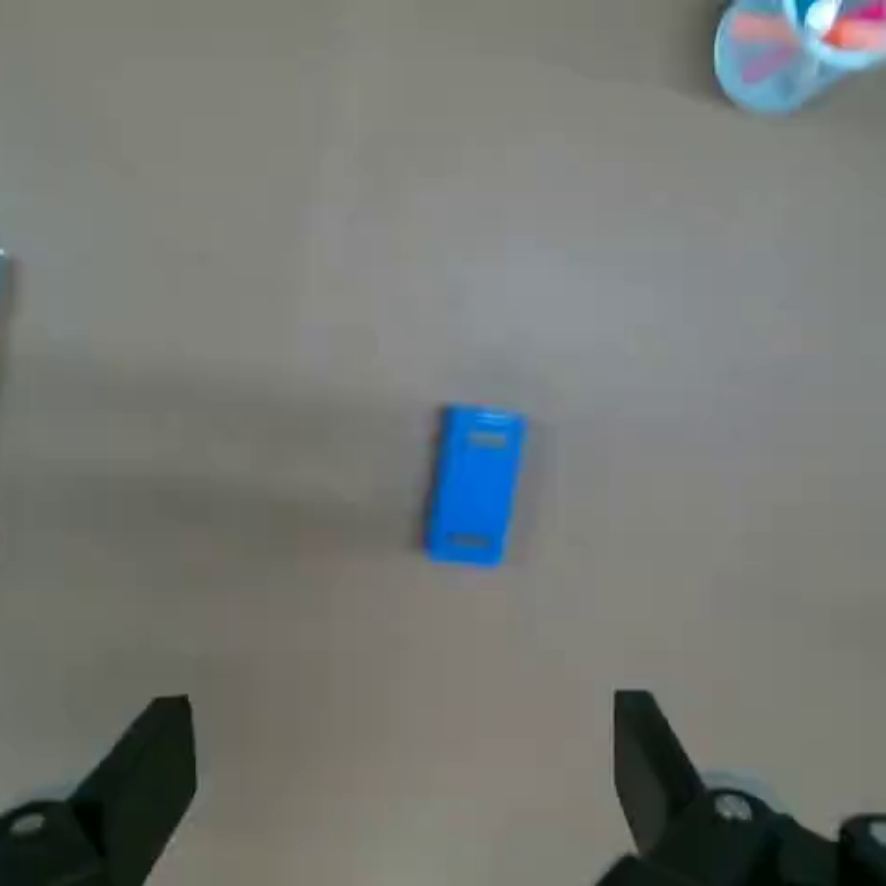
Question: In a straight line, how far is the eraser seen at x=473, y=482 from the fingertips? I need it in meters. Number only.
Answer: 0.340

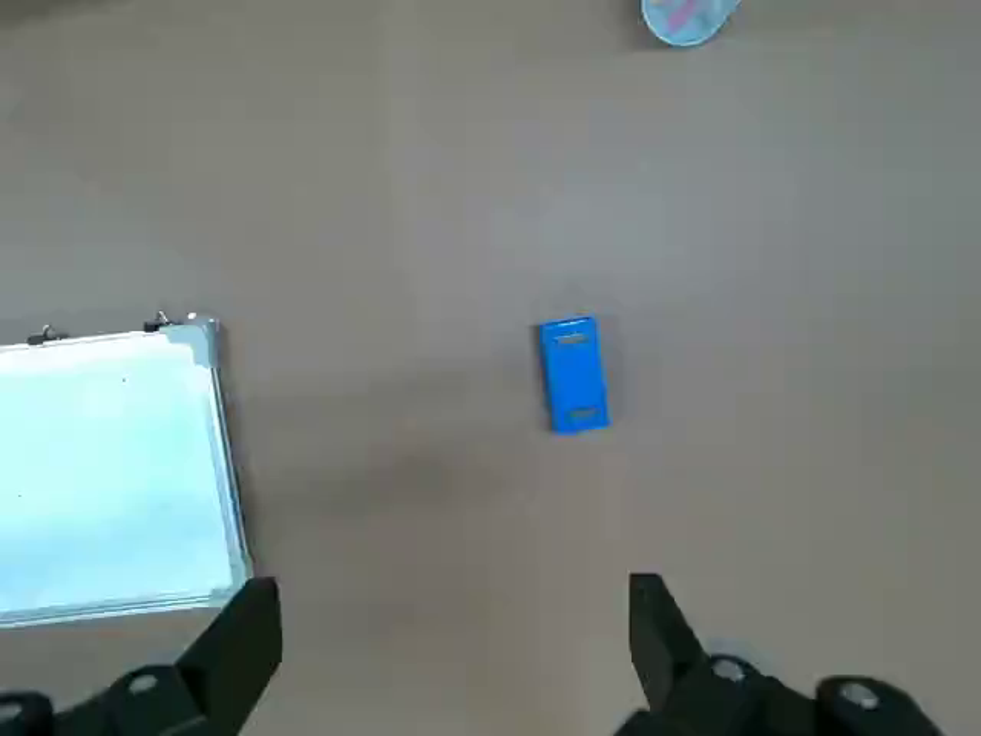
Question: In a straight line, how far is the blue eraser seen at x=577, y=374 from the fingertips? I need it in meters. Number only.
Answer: 0.424

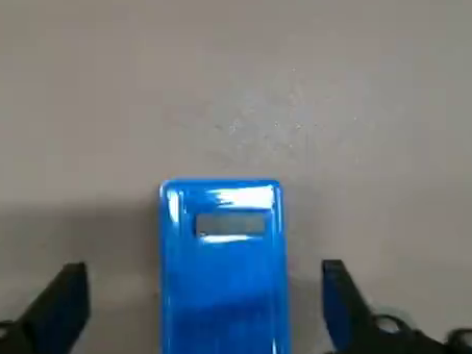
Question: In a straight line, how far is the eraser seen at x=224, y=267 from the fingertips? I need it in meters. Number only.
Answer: 0.009

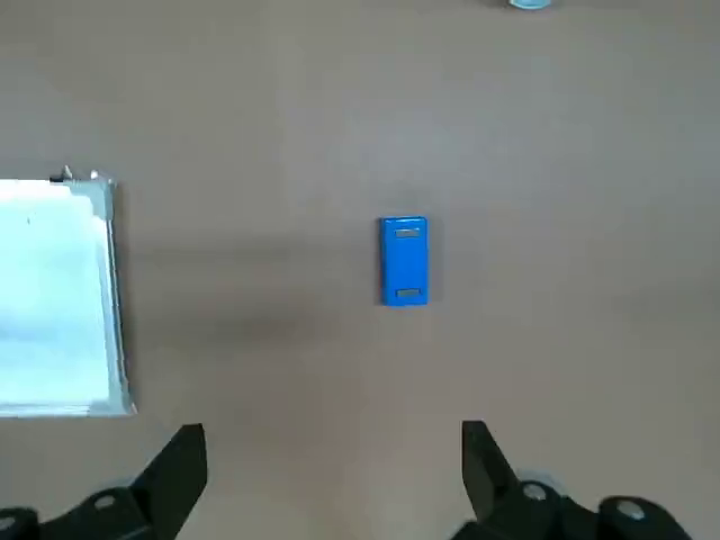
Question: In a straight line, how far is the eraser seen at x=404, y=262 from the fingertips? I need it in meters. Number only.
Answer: 0.377

